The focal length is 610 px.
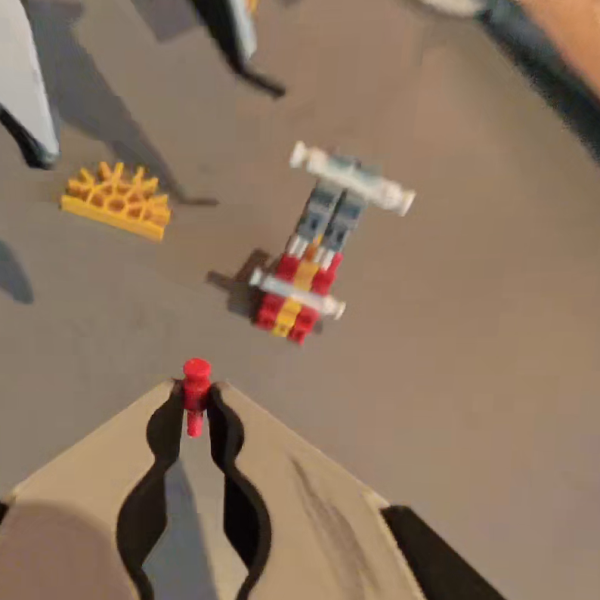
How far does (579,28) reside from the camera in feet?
1.04

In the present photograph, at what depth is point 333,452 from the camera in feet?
0.67

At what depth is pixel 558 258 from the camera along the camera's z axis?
0.28 metres

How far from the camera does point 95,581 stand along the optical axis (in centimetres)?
7.1

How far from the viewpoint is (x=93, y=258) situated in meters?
0.22

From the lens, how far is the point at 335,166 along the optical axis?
0.17m

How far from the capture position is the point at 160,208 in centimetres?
23.2

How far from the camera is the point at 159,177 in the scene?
244mm
